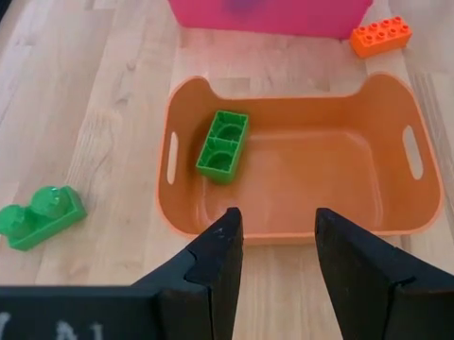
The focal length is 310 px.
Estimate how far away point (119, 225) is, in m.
0.288
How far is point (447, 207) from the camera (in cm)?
28.6
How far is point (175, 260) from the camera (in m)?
0.070
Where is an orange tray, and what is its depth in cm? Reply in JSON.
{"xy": [294, 161], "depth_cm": 30.9}
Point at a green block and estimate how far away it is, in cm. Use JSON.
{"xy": [223, 146], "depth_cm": 28.0}
